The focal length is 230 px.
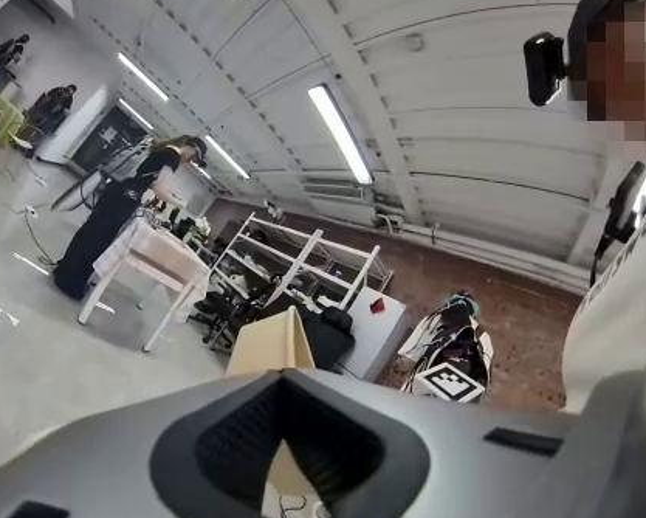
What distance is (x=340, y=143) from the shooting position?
2.252m

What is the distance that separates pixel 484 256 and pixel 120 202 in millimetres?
3441

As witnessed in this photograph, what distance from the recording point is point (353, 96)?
2.104m

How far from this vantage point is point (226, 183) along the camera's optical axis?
4.407 m

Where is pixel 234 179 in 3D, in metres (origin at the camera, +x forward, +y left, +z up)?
(4.389, 1.751, 1.649)

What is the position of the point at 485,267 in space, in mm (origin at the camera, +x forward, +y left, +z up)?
(2656, -1948, -106)

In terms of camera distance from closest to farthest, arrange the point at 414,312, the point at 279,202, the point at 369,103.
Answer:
the point at 369,103
the point at 414,312
the point at 279,202

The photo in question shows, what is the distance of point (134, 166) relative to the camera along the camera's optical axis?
1163 mm

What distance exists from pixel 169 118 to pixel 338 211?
3.946m

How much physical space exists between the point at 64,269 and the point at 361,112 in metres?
2.936

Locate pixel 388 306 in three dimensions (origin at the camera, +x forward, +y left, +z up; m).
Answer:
(2.362, -0.654, -0.467)

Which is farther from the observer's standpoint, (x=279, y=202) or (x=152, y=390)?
(x=279, y=202)

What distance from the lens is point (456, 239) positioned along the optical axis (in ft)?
8.726

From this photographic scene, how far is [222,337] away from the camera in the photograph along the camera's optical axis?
240.4cm

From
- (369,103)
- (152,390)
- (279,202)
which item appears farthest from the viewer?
(279,202)

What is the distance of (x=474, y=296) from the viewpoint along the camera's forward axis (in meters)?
2.560

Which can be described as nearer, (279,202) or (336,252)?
(336,252)

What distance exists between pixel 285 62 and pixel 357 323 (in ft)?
9.244

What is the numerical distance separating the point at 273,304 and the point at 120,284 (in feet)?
5.476

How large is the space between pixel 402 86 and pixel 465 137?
71.6cm

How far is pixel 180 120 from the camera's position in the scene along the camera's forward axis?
372.1cm

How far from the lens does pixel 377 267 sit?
290.4 cm

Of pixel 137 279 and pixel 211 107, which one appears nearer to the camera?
pixel 137 279
